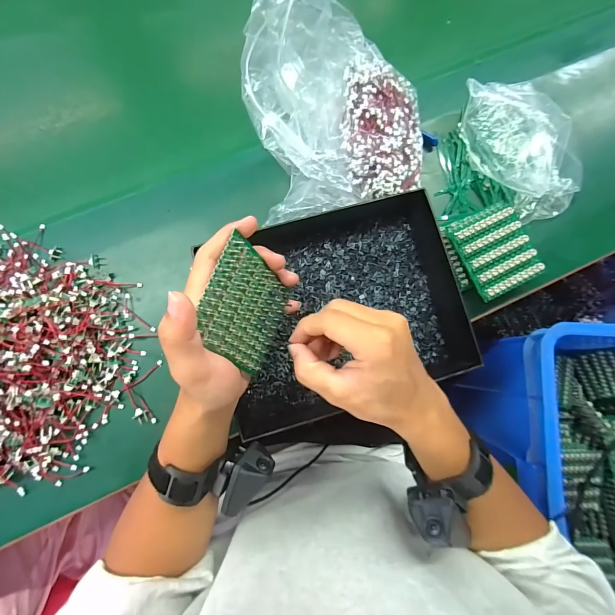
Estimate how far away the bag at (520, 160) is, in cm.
40.2
